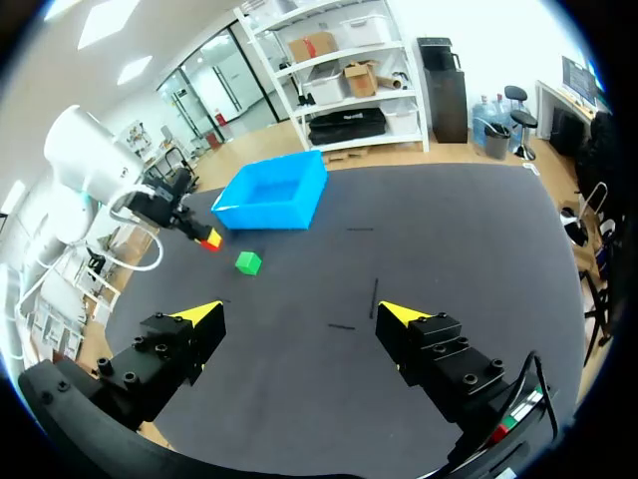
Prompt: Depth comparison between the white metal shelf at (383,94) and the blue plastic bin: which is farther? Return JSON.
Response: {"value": "white metal shelf"}

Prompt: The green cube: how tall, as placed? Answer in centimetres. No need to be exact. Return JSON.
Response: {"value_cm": 3}

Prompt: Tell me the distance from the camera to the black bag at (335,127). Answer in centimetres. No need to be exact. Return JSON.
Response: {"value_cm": 176}

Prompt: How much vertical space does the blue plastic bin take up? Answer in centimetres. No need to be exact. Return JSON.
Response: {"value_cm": 7}

